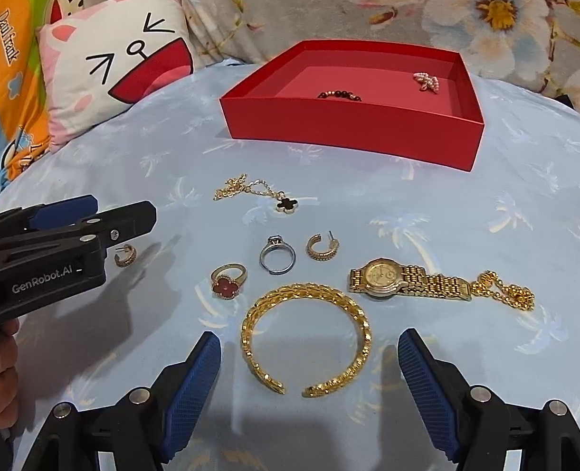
Is it the spot at pixel 413,55 or the spot at pixel 541,115 that's farther from the camera?
=> The spot at pixel 413,55
am i right that the spot at pixel 466,98 is further from camera than the spot at pixel 84,307
Reply YES or NO.
=> YES
Seen from the camera, which is farther off, the spot at pixel 318,409 or the spot at pixel 543,249?
=> The spot at pixel 543,249
depth from camera for the spot at pixel 104,309
=> 0.156 m
how far away is the spot at pixel 318,409 from the spot at pixel 413,55
=> 0.451 m
Determine the distance from the spot at pixel 104,309 to the spot at pixel 541,115.
=> 0.517 m
